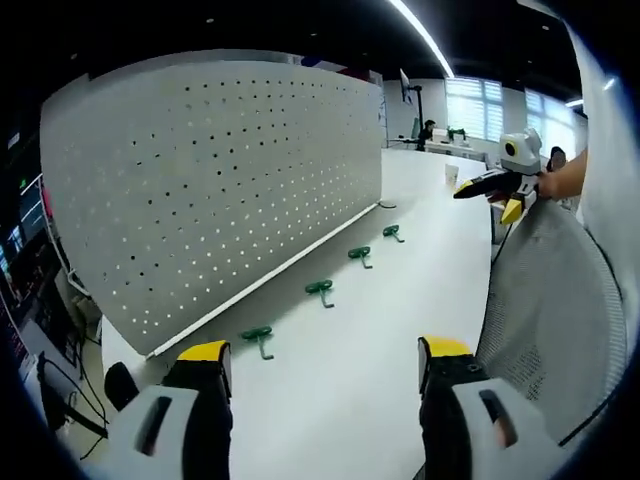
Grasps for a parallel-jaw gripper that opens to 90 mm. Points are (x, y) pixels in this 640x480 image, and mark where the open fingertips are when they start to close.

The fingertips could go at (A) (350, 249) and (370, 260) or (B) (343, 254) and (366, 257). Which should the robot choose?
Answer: A

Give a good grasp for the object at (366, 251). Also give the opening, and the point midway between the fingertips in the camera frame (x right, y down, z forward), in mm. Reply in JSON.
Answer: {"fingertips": [[343, 258], [375, 253]], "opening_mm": 65, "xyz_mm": [71, 23, 404]}

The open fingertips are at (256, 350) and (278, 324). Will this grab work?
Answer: No

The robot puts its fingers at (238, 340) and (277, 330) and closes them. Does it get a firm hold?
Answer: Yes

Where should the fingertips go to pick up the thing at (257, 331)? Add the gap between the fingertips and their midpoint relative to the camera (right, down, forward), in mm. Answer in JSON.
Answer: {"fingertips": [[231, 338], [286, 333]], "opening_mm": 82, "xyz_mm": [-90, 129, 263]}

